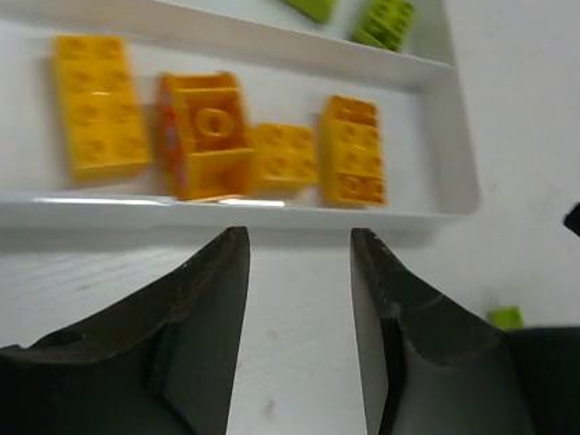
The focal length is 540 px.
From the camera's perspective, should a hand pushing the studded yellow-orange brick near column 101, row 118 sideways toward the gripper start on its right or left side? left
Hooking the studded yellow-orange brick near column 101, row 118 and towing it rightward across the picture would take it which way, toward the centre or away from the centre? toward the centre
